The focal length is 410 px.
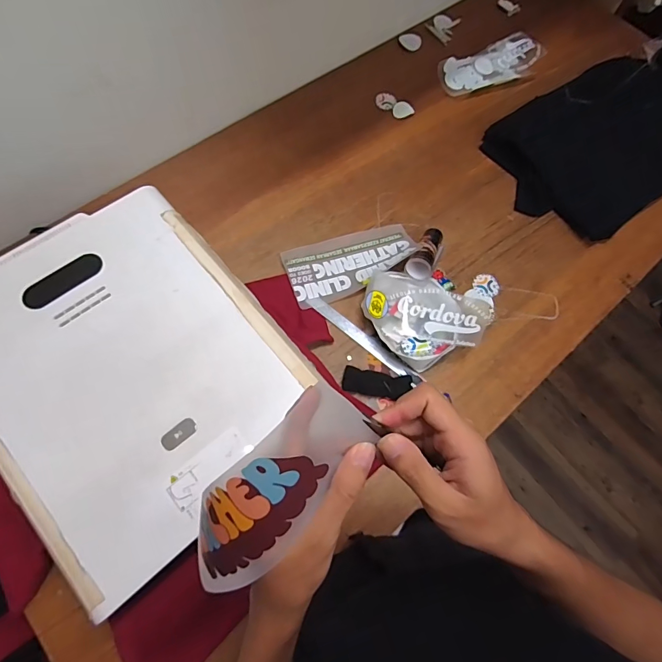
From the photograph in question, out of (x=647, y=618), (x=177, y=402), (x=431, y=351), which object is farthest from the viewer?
(x=431, y=351)

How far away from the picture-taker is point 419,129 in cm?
103.1

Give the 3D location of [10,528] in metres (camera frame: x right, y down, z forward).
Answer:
(-0.494, 0.305, 0.635)

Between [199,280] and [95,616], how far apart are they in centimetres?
45.2

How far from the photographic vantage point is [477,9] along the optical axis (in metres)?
1.223

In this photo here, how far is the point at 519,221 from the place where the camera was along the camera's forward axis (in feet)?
3.090

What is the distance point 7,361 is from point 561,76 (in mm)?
1415

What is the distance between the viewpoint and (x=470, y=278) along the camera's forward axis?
0.886 m

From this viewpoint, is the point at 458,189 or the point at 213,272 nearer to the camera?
the point at 213,272

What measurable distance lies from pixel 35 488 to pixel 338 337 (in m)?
0.520

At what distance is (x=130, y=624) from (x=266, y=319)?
1.512 ft

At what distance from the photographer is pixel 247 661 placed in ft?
0.881

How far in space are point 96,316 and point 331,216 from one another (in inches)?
20.19

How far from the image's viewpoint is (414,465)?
0.256 metres

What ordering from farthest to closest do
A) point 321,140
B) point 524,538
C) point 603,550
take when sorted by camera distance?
point 603,550
point 321,140
point 524,538

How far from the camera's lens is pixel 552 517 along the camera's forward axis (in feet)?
4.912

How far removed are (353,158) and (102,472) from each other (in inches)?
32.41

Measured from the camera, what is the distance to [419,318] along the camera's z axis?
81.5 centimetres

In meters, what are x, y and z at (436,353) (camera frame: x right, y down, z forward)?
(0.208, 0.044, 0.808)

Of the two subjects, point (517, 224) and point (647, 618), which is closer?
point (647, 618)

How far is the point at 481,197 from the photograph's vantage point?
0.964 meters

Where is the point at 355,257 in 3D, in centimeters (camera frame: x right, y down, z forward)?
(5.3, -15.9, 88.4)

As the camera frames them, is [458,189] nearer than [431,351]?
No
